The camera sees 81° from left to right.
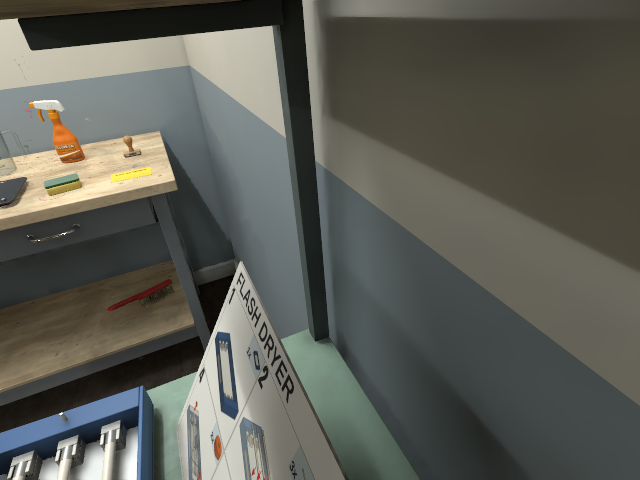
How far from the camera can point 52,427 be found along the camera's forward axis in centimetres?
52.9

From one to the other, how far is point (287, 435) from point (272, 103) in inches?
22.29

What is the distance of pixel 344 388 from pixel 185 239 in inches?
64.35

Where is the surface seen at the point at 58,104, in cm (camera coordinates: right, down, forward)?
(-92.5, -47.9, 132.3)

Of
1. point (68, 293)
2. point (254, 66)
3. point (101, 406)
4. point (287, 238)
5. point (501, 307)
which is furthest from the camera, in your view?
point (68, 293)

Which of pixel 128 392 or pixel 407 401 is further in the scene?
pixel 128 392

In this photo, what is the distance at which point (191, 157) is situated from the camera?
1841mm

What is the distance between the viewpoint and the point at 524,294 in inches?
10.60

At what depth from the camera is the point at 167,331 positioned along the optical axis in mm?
1549

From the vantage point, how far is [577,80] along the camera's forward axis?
0.196m

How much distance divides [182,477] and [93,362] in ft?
3.978

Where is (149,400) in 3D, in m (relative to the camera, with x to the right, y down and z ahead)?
(-0.268, 0.253, 0.589)

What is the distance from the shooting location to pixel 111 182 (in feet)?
3.999

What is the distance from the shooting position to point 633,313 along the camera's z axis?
0.203 metres

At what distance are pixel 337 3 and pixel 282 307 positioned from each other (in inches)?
37.53

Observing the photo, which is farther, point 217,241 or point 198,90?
point 217,241

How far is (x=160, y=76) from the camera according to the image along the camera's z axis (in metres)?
1.626

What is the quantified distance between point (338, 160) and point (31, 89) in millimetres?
1585

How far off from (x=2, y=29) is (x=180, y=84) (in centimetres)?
61.8

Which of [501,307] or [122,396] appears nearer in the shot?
[501,307]

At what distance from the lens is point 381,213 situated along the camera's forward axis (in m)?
0.430

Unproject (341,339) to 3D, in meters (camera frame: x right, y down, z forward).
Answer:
(0.041, 0.190, 0.712)

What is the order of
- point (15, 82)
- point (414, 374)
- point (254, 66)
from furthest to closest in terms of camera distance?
point (15, 82) > point (254, 66) > point (414, 374)
